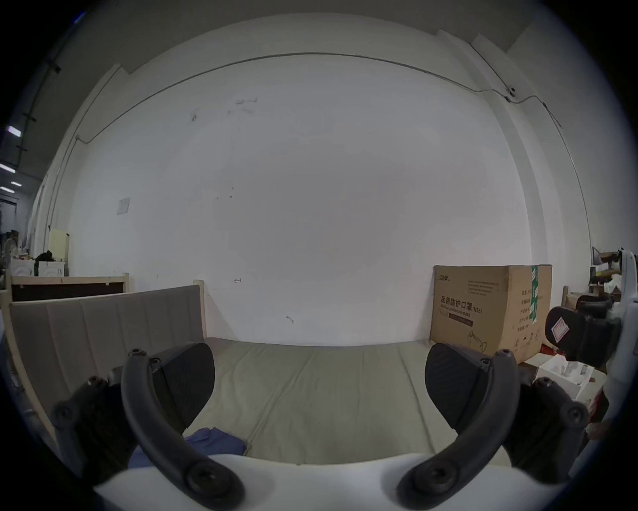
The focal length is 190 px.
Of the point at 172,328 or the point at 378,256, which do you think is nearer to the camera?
the point at 172,328

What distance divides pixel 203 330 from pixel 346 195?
51.16 inches

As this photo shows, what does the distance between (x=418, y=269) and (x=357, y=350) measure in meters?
0.640

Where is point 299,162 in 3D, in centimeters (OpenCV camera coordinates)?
(-12.9, -62.9, 116.1)

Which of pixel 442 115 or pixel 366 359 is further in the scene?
pixel 442 115

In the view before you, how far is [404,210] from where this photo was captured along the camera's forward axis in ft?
3.742

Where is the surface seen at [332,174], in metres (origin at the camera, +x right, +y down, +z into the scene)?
(0.084, -0.531, 1.154)

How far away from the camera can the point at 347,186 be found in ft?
3.772

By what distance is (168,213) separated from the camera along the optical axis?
1.147m

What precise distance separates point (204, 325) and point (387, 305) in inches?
48.15

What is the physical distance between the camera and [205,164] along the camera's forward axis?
116.7 cm

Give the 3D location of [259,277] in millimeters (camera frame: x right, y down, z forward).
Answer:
(-367, 131, 1124)

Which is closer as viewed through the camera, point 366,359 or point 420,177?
point 366,359

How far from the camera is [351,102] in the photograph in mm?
1186

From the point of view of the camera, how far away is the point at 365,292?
3.675 ft

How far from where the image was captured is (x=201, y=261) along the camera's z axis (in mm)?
1128

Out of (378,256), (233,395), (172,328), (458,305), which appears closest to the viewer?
(233,395)

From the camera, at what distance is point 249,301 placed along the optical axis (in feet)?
3.658

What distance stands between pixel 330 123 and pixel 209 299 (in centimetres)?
151.1

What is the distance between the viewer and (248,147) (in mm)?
1172

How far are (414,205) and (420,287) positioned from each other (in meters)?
0.544

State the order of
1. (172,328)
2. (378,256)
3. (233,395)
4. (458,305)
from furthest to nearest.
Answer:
(378,256) > (458,305) > (172,328) > (233,395)

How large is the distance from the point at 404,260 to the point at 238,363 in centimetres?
112.6
